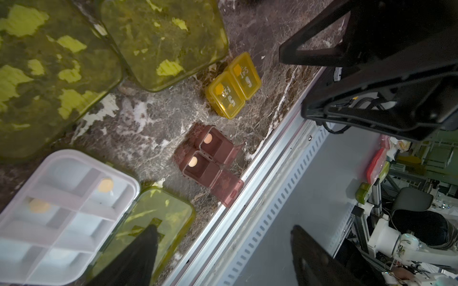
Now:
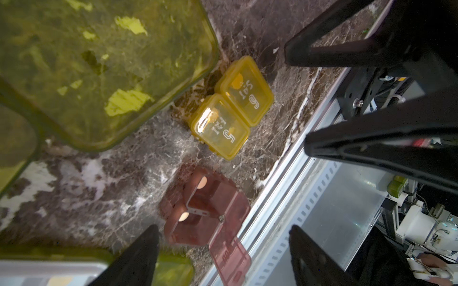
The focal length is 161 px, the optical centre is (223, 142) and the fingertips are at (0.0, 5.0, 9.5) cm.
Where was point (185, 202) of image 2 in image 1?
[197, 145]
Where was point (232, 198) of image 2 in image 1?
[230, 151]
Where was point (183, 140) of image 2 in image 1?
[199, 104]
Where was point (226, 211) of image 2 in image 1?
[225, 160]
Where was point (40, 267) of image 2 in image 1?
[100, 165]
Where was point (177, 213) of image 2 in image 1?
[188, 158]
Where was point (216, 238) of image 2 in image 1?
[216, 181]
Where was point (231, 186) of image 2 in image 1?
[230, 143]
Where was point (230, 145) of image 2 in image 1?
[231, 108]
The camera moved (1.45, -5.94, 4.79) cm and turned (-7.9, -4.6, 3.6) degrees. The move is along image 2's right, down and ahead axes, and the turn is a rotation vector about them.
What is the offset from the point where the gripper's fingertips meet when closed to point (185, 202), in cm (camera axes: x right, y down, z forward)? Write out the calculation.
In image 1: (197, 145)
Lens distortion: small
Corrected for the turn = (197, 145) rotated by (7.9, 4.6, -3.6) degrees = (210, 124)
Parallax in y = 124 - 202 = -78 px
Pixels from centre = 124 - 142 = -18 px
Depth = (focal length * move down - pixels from centre * move ahead) / parallax = (161 * (-5.94) - (-18) * 4.79) / (-78) = (-956.34 - (-86.22)) / (-78) = -870.12 / (-78) = 11.2 cm
Right of the camera ≈ -2.6 cm
Down from the camera ≈ 3.9 cm
From the fingertips = (right, down, depth) - fingertips = (-2.6, 3.9, 11.2) - (0.0, 5.0, 9.5) = (-2.6, -1.1, 1.7) cm
Would closing now pinch that exact spot? no
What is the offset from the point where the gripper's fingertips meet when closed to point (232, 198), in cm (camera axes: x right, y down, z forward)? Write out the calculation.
In image 1: (230, 151)
Lens distortion: small
Corrected for the turn = (230, 151) rotated by (7.9, 4.6, -3.6) degrees = (243, 128)
Parallax in y = 128 - 198 = -70 px
Pixels from centre = 128 - 142 = -14 px
Depth = (focal length * move down - pixels from centre * move ahead) / parallax = (161 * (-5.94) - (-14) * 4.79) / (-70) = (-956.34 - (-67.06)) / (-70) = -889.28 / (-70) = 12.7 cm
Right of the camera ≈ 0.7 cm
Down from the camera ≈ 4.2 cm
From the fingertips = (right, down, depth) - fingertips = (0.7, 4.2, 12.7) - (0.0, 5.0, 9.5) = (0.7, -0.8, 3.2) cm
Would closing now pinch that exact spot? no
